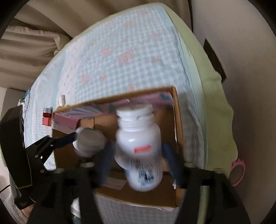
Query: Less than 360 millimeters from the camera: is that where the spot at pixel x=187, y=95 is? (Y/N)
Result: Y
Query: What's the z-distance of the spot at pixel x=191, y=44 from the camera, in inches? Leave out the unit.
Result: 8.3
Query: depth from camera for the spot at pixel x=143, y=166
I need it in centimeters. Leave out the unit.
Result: 9.0
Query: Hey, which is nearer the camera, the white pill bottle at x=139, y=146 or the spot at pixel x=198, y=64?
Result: white pill bottle at x=139, y=146
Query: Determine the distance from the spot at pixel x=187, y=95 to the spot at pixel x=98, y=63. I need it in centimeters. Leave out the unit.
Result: 29.5
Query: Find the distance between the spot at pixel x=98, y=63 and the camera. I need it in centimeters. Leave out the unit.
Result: 30.5
